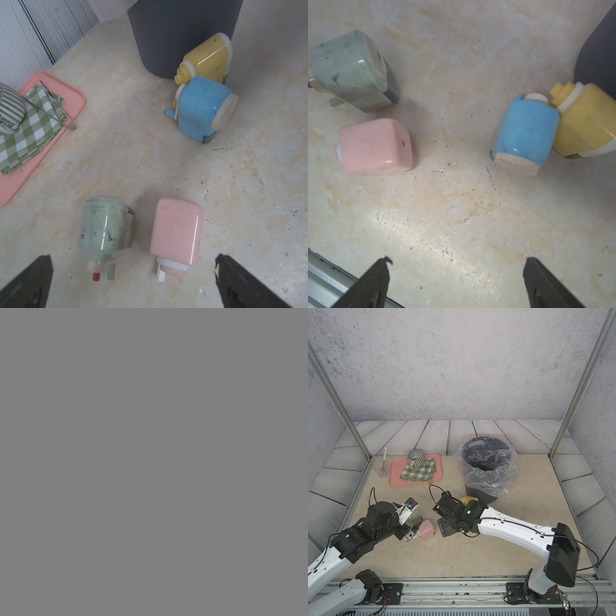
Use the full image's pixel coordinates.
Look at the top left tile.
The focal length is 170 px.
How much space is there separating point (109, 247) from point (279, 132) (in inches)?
9.36

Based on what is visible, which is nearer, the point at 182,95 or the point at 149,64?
the point at 182,95

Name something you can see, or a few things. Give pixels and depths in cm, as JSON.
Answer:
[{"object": "pink sharpener", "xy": [176, 232], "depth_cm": 15.9}, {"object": "green sharpener", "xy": [105, 229], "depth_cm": 17.1}, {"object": "tabletop", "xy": [142, 149], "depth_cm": 25.7}]

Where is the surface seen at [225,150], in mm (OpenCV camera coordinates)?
(89, -4, 238)

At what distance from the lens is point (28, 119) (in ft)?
0.931

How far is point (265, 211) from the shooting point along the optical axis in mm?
211

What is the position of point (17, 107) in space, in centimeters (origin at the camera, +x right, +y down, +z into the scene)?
(-23.7, -7.5, 26.8)

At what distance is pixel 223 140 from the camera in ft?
0.798

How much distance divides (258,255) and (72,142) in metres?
0.287

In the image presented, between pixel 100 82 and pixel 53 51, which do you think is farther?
pixel 53 51

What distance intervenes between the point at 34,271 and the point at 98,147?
22.1 cm

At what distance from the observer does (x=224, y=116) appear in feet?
0.639

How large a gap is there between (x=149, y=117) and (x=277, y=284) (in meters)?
0.238

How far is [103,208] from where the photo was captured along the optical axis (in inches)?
6.90

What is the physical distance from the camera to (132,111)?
0.283 m

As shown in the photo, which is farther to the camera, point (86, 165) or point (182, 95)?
point (86, 165)

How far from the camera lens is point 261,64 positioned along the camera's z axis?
0.924 ft

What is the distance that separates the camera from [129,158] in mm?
256
